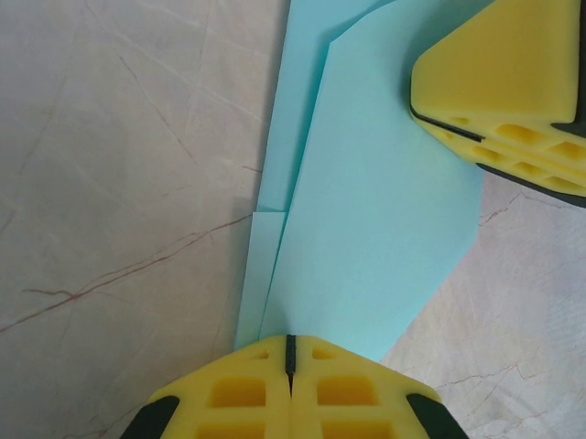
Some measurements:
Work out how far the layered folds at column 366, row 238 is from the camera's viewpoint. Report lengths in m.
Roughly 0.104m.
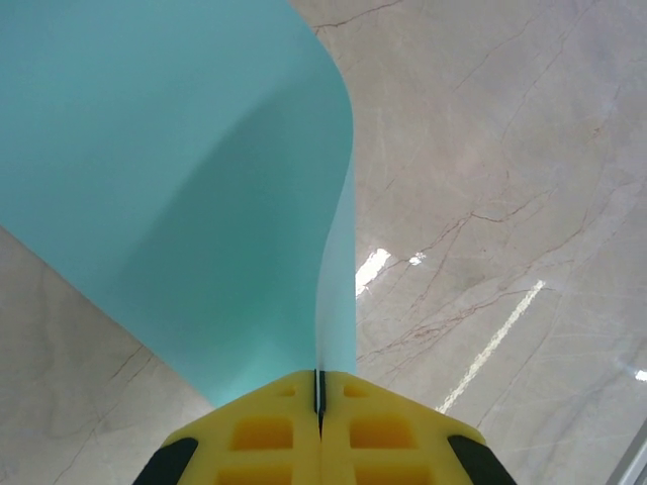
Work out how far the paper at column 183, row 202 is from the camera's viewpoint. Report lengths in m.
Roughly 0.113m.
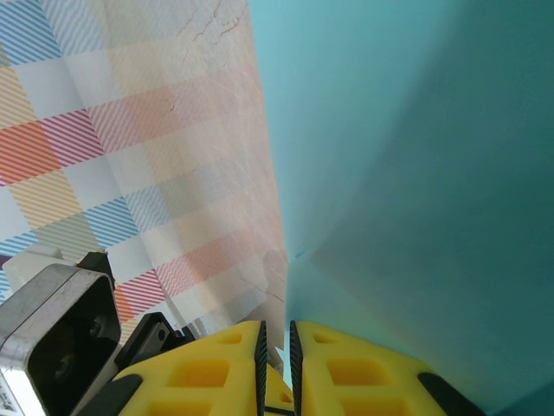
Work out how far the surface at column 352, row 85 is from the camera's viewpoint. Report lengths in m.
Roughly 0.053m.
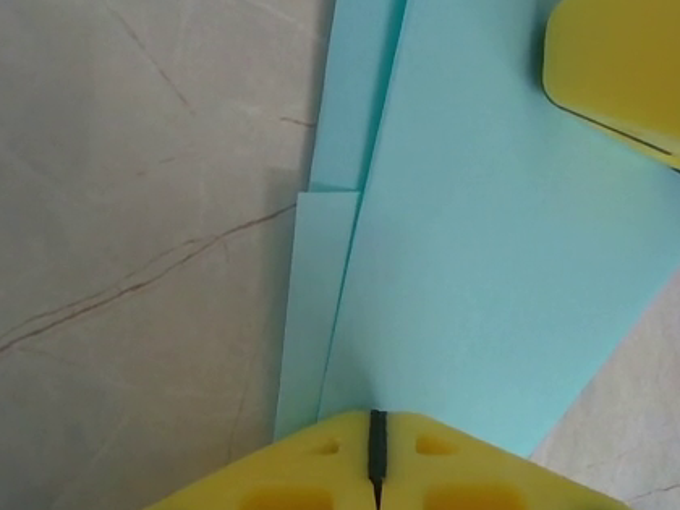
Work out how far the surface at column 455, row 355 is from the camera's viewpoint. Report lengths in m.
Roughly 0.102m.
